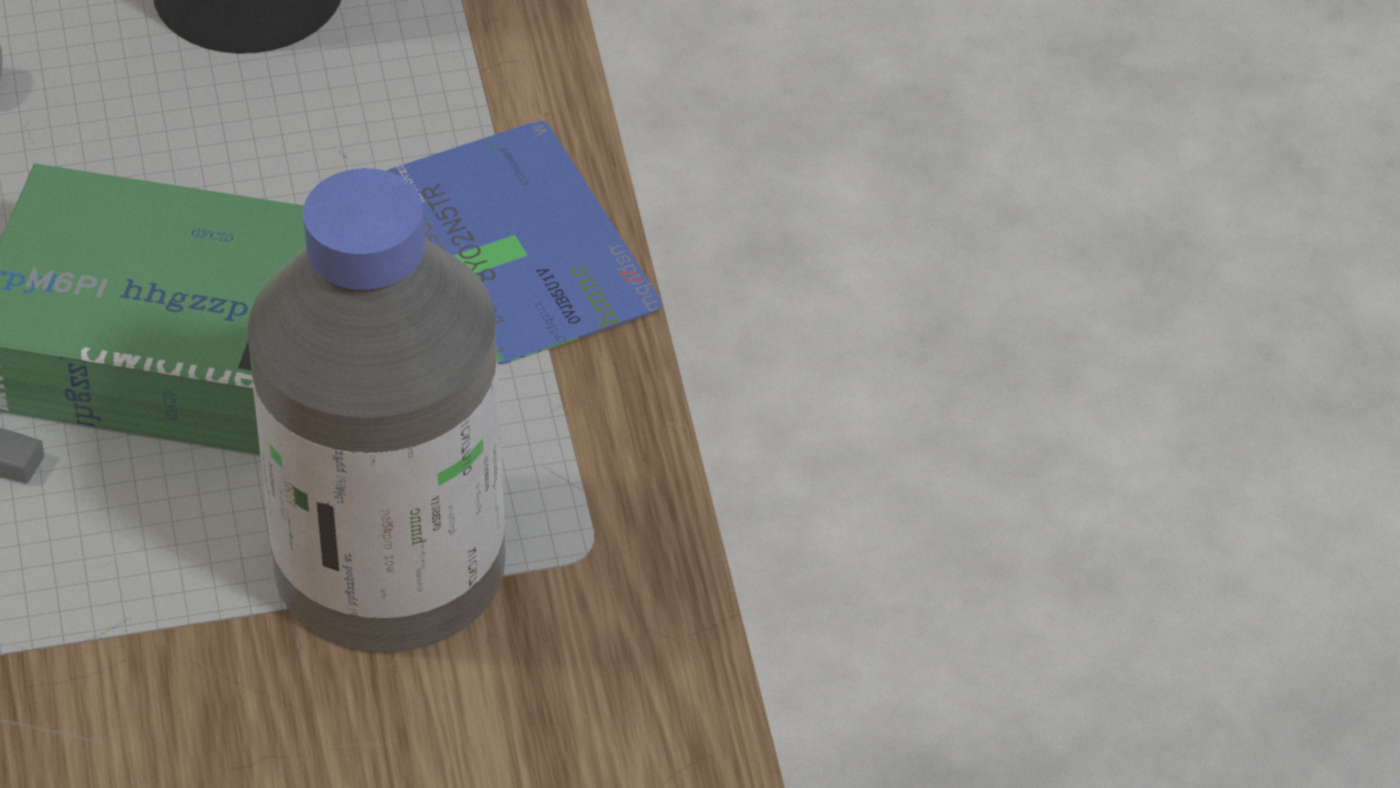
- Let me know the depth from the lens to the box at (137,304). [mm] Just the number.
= 1172
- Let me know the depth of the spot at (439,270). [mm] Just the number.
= 1063
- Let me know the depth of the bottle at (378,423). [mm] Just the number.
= 1058
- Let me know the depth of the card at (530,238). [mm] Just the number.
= 1230
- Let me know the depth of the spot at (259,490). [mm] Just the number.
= 1166
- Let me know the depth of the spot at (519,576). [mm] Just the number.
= 1147
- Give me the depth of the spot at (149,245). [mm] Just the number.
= 1187
